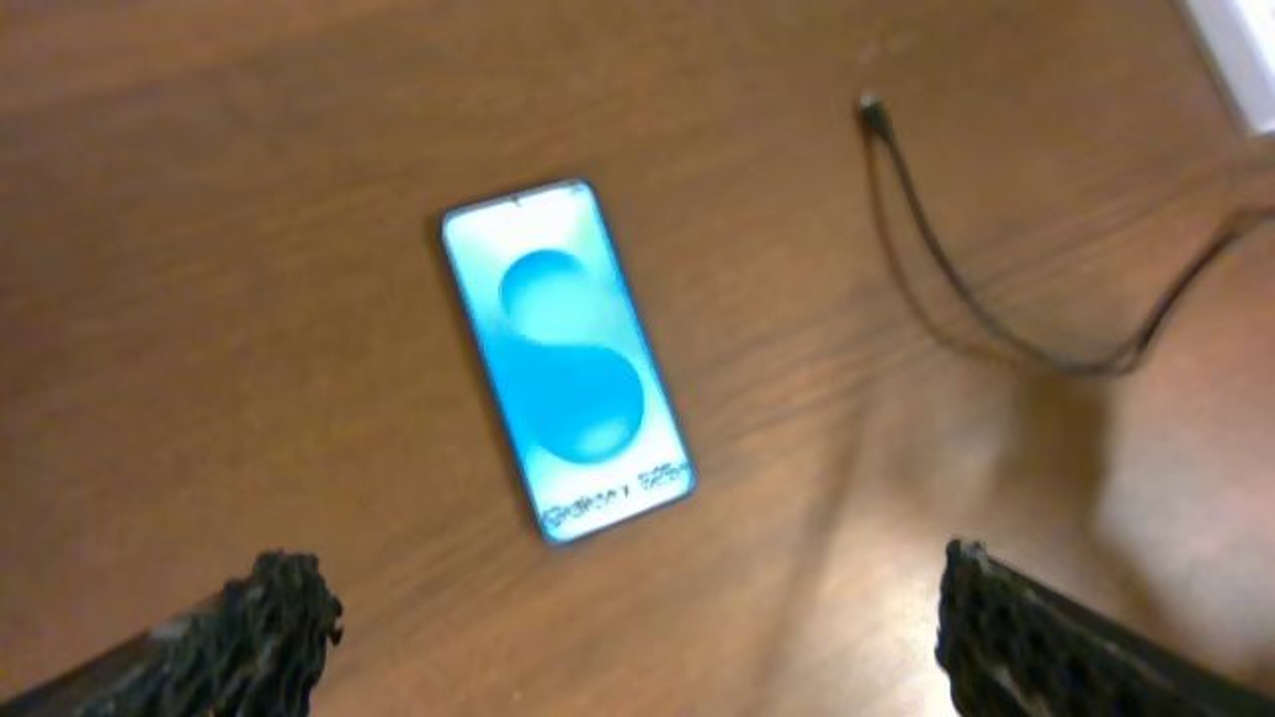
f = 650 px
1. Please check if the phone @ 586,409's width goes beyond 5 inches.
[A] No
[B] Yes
A
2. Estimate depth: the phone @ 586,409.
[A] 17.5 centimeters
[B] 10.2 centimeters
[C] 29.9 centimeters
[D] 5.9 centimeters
C
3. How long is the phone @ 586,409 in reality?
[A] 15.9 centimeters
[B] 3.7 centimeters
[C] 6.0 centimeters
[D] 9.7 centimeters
A
